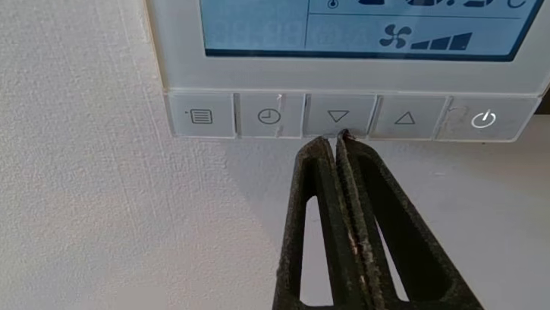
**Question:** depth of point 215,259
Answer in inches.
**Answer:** 8

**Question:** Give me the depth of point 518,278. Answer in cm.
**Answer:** 22

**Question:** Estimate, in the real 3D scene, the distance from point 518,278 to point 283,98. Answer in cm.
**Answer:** 17

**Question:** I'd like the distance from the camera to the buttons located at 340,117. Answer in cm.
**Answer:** 11

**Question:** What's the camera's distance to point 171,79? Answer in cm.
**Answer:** 11

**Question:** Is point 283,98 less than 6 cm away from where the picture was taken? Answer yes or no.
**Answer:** No.

